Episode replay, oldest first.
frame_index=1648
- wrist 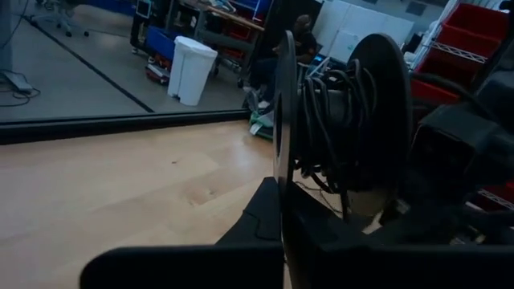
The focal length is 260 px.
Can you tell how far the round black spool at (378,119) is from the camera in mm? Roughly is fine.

Maybe 104 mm.

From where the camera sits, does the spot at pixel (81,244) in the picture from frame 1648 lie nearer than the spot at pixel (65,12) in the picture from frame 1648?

Yes.

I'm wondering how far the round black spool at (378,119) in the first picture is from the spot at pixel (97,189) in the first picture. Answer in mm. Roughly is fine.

Somewhere around 261 mm.

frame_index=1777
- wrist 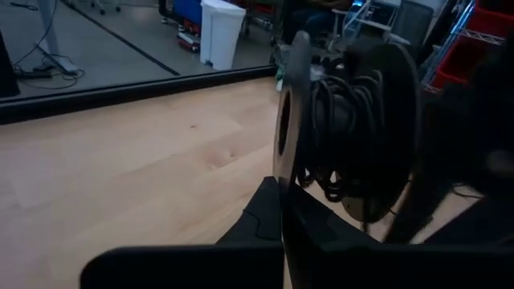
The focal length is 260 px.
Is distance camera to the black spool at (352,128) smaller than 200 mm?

Yes.

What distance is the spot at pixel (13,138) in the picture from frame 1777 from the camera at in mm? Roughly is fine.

243 mm.

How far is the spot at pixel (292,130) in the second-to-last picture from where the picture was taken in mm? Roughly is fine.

89 mm or so.

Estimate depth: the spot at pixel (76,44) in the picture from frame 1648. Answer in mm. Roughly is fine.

Close to 3388 mm.

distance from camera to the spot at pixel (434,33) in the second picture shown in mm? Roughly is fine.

It's roughly 2620 mm from the lens.

